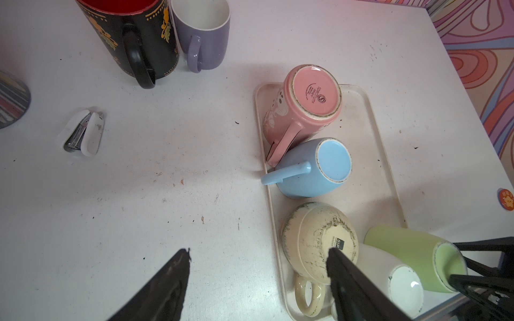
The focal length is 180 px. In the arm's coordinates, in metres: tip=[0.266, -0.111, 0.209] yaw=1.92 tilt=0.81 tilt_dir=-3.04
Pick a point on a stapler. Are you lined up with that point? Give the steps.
Stapler: at (83, 133)
Going straight down, the gripper lands at: (224, 234)
Error right in the image ~ -0.200 m
Error up in the image ~ 0.127 m
Image right, in the arm's axes = (cos(yaw), sin(yaw)) = (cos(1.92), sin(1.92)) = (-0.342, 0.940)
Image up, in the arm's axes = (-sin(yaw), cos(yaw)) = (-0.940, -0.342)
Move = error right * image right + error up * image up = -0.200 * (-0.342, 0.940) + 0.127 * (-0.940, -0.342) = (-0.051, -0.231) m
Goal = tip + move = (0.266, -0.111) + (-0.051, -0.231) = (0.215, -0.342) m
Length of the move = sqrt((-0.051)**2 + (-0.231)**2) = 0.237 m
Lined up (within 0.02 m)? 0.237 >= 0.02, so no
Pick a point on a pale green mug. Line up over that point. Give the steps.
Pale green mug: at (412, 250)
Going straight down, the gripper lands at: (224, 234)
Error right in the image ~ 0.263 m
Error up in the image ~ -0.021 m
Image right, in the arm's axes = (cos(yaw), sin(yaw)) = (cos(1.92), sin(1.92)) = (-0.342, 0.940)
Image up, in the arm's axes = (-sin(yaw), cos(yaw)) = (-0.940, -0.342)
Move = error right * image right + error up * image up = 0.263 * (-0.342, 0.940) + (-0.021) * (-0.940, -0.342) = (-0.070, 0.254) m
Goal = tip + move = (0.266, -0.111) + (-0.070, 0.254) = (0.196, 0.143) m
Length of the move = sqrt((-0.070)**2 + 0.254**2) = 0.263 m
Lined up before moving (within 0.02 m)? 0.263 >= 0.02, so no
